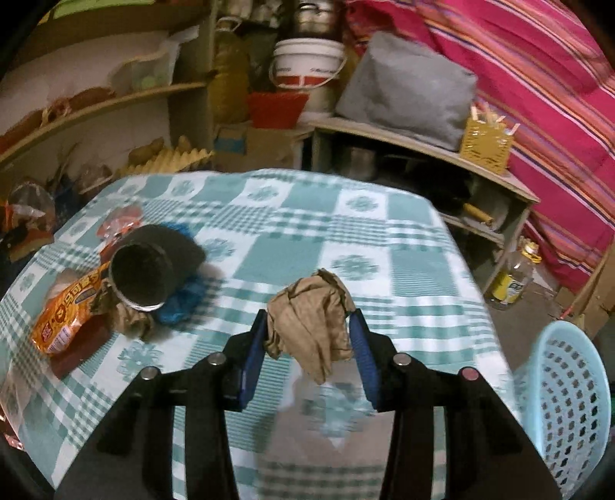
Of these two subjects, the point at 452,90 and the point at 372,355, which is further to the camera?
the point at 452,90

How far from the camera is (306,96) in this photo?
0.669 metres

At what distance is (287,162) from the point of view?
2.115 feet

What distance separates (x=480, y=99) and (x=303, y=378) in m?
1.084

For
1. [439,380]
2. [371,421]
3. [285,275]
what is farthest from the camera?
[285,275]

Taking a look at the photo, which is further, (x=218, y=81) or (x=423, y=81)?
(x=218, y=81)

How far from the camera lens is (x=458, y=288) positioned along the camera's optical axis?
0.742ft

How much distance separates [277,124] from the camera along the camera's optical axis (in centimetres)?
70.3

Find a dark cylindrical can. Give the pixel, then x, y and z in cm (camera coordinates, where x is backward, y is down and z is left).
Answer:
(148, 269), at (-14.6, 1.3, 11.8)

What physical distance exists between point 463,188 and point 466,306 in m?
0.696

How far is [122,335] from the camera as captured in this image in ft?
0.513

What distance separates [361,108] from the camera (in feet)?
2.486

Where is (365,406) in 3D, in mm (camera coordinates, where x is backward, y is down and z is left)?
(-136, 107, -39)

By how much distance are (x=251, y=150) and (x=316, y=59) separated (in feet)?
1.513

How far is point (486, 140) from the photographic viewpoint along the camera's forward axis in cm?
48.3

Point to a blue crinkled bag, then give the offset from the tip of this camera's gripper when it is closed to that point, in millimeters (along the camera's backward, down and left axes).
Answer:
(181, 308), offset (-40, 9, 104)

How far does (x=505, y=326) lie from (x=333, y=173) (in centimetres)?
100.1

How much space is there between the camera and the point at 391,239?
0.969ft

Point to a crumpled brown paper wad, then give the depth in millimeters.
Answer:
(309,323), 104 millimeters

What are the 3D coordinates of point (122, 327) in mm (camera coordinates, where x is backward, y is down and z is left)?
(-145, 63, 155)
